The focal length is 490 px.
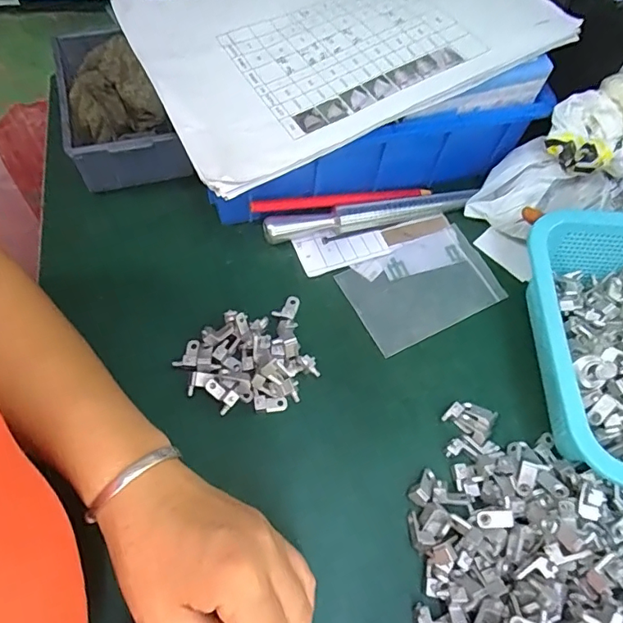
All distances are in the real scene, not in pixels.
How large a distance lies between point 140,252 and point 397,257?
211mm

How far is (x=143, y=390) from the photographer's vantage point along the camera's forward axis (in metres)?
0.342

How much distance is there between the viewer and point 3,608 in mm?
182

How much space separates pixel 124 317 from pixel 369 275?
19.3cm

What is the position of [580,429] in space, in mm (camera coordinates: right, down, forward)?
(161, 70, 294)

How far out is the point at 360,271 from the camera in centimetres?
40.4

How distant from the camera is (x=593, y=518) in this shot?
0.990 ft

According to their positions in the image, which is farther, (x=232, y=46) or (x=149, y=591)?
(x=232, y=46)

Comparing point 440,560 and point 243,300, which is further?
point 243,300

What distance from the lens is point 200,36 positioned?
383 millimetres

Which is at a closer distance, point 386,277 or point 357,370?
point 357,370

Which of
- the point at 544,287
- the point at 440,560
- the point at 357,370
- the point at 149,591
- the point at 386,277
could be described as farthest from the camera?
the point at 386,277

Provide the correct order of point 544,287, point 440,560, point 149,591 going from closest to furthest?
point 149,591 < point 440,560 < point 544,287

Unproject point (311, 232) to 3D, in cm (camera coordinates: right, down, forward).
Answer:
(0.0, -6.6, 40.9)

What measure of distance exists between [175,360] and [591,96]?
0.374m

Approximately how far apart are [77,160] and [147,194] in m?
0.063

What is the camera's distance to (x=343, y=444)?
1.112 ft

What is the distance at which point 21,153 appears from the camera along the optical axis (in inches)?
29.65

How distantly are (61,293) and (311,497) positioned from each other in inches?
9.23

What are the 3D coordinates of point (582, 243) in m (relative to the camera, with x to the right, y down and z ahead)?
(0.202, -0.050, 0.367)

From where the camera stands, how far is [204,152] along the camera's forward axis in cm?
33.0

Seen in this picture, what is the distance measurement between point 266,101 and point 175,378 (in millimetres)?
208

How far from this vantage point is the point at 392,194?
0.423m
